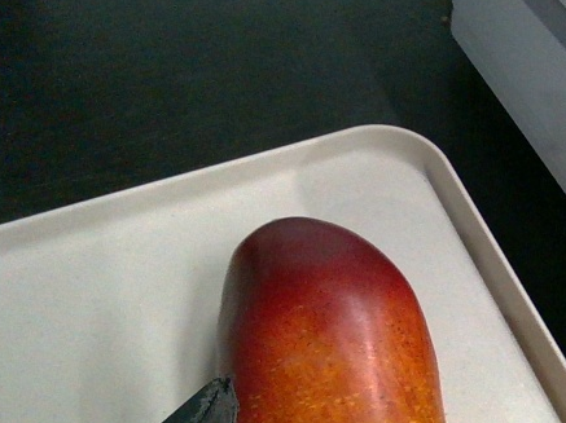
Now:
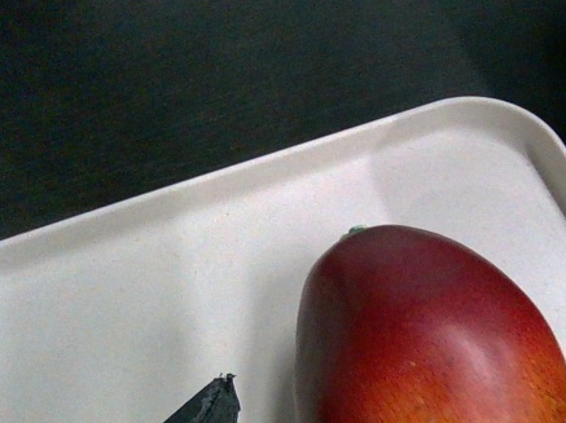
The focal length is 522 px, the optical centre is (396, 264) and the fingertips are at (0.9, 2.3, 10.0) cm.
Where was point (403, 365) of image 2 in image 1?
[293, 308]
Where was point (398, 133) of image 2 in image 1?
[319, 153]
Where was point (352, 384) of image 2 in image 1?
[256, 322]
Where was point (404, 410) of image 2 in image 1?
[292, 338]
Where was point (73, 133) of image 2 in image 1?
[37, 147]
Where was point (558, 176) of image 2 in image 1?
[446, 190]
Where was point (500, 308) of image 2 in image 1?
[372, 273]
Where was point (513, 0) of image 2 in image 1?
[424, 49]
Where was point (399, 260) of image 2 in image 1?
[300, 239]
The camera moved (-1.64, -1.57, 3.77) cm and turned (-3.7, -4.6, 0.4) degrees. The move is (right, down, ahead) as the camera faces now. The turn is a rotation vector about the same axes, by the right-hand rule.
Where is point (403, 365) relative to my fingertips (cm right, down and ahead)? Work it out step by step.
In image 1: (293, 308)
Lens distortion: small
With the camera's turn undone = (293, 308) rotated by (3.7, 4.6, -0.4) degrees = (336, 274)
Parallax in y = 274 - 365 = -91 px
Pixels from centre = 274 - 264 = 10 px
Depth = (focal length * move down - pixels from centre * move ahead) / parallax = (522 * (-1.57) - 10 * 3.77) / (-91) = (-819.54 - 37.7) / (-91) = -857.24 / (-91) = 9.4 cm
Right of the camera = (x - centre x) * depth / focal length = (403 - 396) * 9.4 / 522 = 0.1 cm
Down from the camera = (y - centre y) * depth / focal length = (365 - 264) * 9.4 / 522 = 1.8 cm
From the fingertips = (right, down, depth) - fingertips = (0.1, 1.8, 9.4) - (0.9, 2.3, 10.0) = (-0.8, -0.5, -0.6) cm
Between the fingers? yes
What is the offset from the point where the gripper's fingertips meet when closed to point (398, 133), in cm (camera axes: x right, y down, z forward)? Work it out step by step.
In image 1: (319, 153)
Lens distortion: small
With the camera's turn undone = (319, 153) rotated by (3.7, 4.6, -0.4) degrees = (360, 119)
Parallax in x = 360 - 398 = -38 px
Pixels from centre = 360 - 396 = -36 px
Depth = (focal length * move right - pixels from centre * move ahead) / parallax = (522 * (-1.64) - (-36) * 3.77) / (-38) = (-856.08 - (-135.72)) / (-38) = -720.36 / (-38) = 19.0 cm
Right of the camera = (x - centre x) * depth / focal length = (398 - 396) * 19.0 / 522 = 0.1 cm
Down from the camera = (y - centre y) * depth / focal length = (133 - 264) * 19.0 / 522 = -4.8 cm
From the fingertips = (right, down, depth) - fingertips = (0.1, -4.8, 19.0) - (0.9, 2.3, 10.0) = (-0.8, -7.1, 9.0) cm
Between the fingers? no
